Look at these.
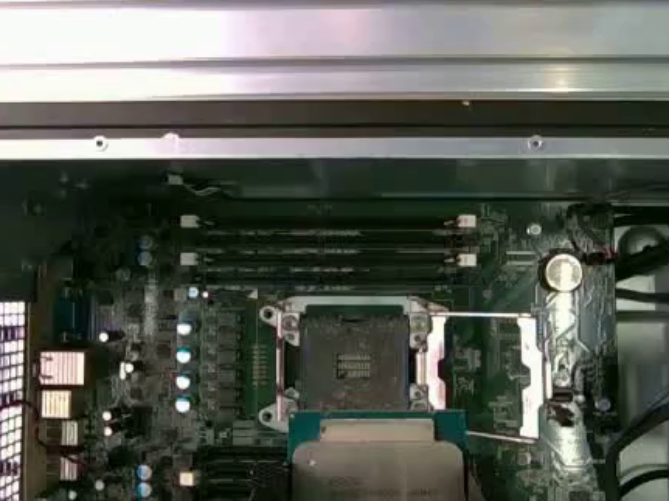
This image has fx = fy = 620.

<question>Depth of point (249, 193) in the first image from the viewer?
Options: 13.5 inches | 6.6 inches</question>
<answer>13.5 inches</answer>
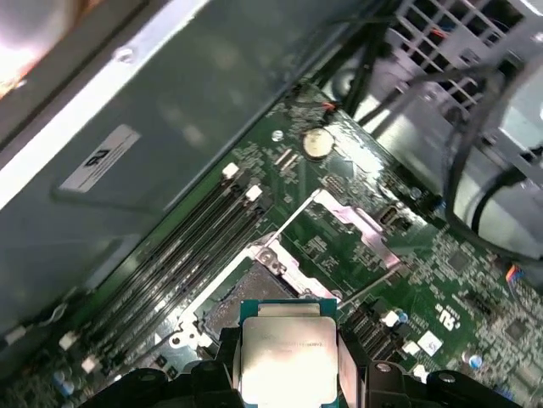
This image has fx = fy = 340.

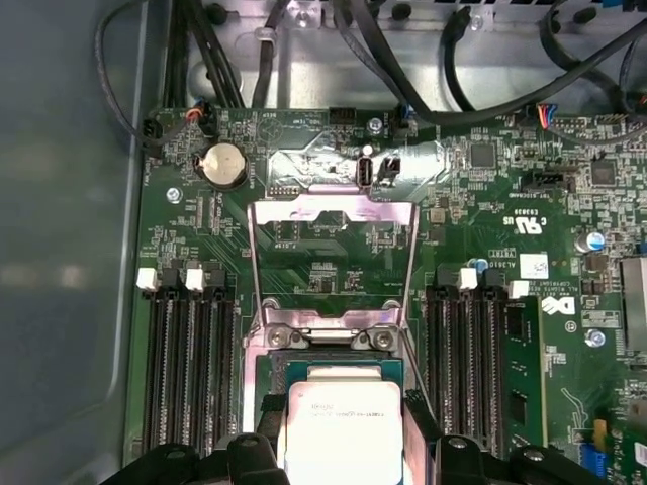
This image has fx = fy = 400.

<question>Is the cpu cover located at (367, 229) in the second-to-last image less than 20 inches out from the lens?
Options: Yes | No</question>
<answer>Yes</answer>
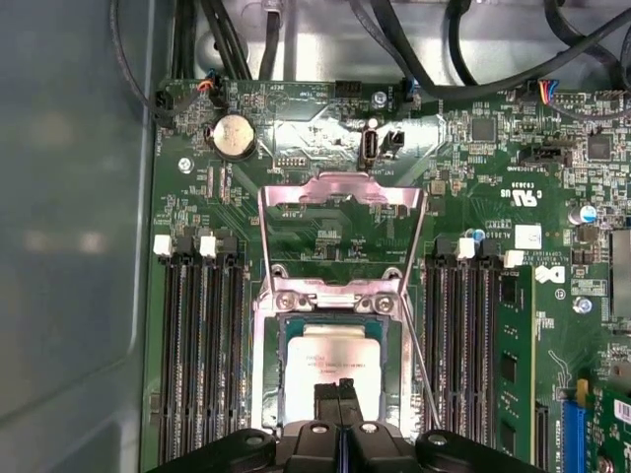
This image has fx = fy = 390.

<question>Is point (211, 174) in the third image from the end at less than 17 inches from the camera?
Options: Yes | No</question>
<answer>Yes</answer>
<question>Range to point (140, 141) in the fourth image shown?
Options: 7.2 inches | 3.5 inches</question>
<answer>7.2 inches</answer>
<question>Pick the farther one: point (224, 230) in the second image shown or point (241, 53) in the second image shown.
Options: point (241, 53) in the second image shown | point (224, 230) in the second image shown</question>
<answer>point (224, 230) in the second image shown</answer>
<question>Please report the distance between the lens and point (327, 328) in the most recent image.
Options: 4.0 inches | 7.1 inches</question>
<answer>7.1 inches</answer>
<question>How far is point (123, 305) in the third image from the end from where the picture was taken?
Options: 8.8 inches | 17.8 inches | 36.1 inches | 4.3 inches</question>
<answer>8.8 inches</answer>
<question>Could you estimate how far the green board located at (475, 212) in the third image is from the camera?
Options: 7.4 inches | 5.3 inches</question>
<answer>7.4 inches</answer>
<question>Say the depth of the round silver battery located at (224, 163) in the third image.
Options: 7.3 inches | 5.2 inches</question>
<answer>7.3 inches</answer>
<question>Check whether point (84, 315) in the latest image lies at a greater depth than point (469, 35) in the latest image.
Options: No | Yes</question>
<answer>No</answer>
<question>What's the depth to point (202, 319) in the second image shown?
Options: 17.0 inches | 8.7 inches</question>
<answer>8.7 inches</answer>
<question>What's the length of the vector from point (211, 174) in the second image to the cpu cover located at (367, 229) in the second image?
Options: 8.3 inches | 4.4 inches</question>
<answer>4.4 inches</answer>
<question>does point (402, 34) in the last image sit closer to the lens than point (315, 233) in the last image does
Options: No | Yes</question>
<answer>Yes</answer>
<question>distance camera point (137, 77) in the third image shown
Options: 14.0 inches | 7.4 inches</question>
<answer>7.4 inches</answer>
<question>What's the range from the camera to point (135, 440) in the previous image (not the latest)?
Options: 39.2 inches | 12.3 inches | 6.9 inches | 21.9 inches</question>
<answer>6.9 inches</answer>
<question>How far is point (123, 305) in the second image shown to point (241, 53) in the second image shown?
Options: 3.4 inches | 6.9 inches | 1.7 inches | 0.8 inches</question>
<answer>6.9 inches</answer>
